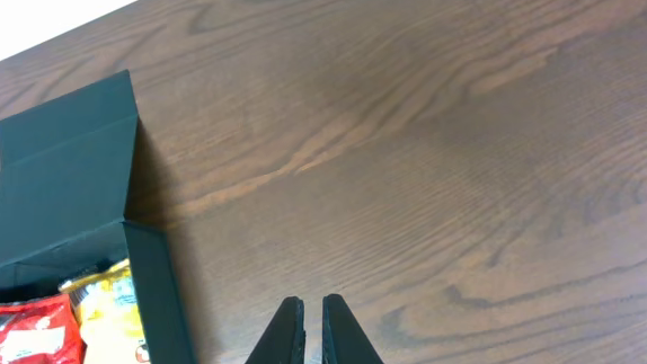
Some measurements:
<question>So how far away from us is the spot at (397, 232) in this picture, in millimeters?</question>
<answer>About 400 millimeters</answer>
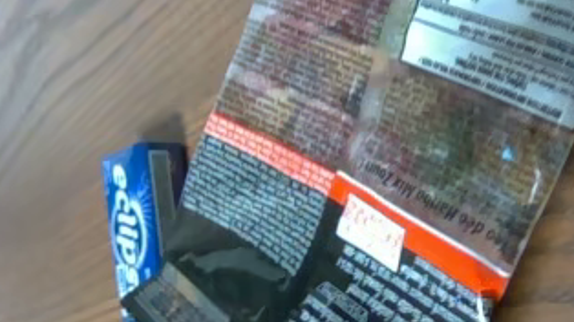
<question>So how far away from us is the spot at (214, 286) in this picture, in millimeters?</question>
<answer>About 187 millimeters</answer>
